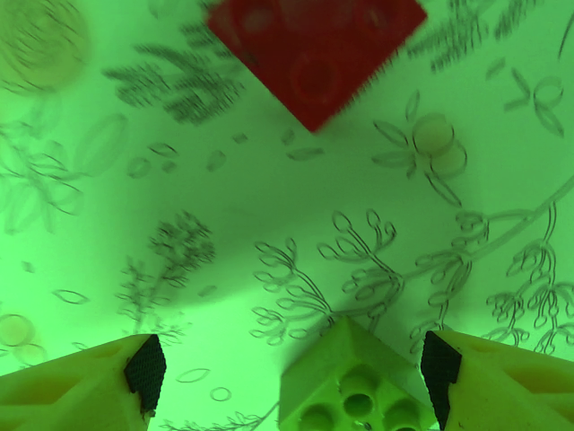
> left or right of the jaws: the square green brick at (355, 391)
Right
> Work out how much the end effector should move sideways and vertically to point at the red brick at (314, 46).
Right 4 mm, up 73 mm
